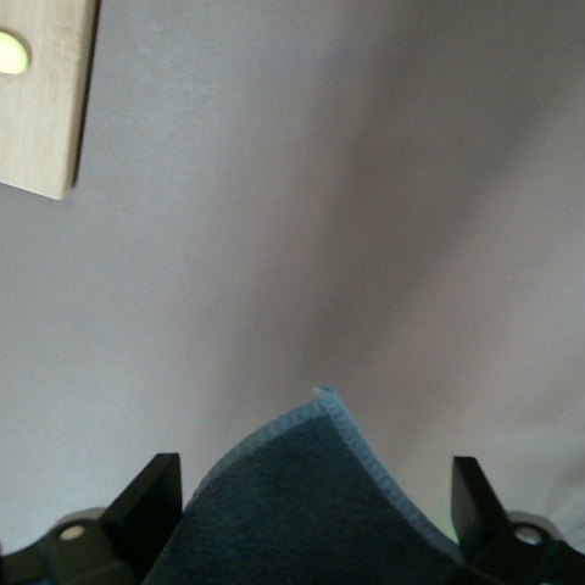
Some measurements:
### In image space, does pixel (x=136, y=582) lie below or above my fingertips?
In the frame, pixel (x=136, y=582) is below the fingertips.

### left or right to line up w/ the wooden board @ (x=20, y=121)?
Looks like left.

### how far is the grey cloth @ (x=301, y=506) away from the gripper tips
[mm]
approx 32 mm

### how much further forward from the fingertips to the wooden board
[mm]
157 mm ahead.

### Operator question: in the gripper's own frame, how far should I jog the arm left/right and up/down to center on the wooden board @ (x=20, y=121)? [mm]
You'd move 201 mm left and 154 mm up.

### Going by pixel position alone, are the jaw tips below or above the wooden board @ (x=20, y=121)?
The jaw tips appear below the wooden board @ (x=20, y=121) in the picture.

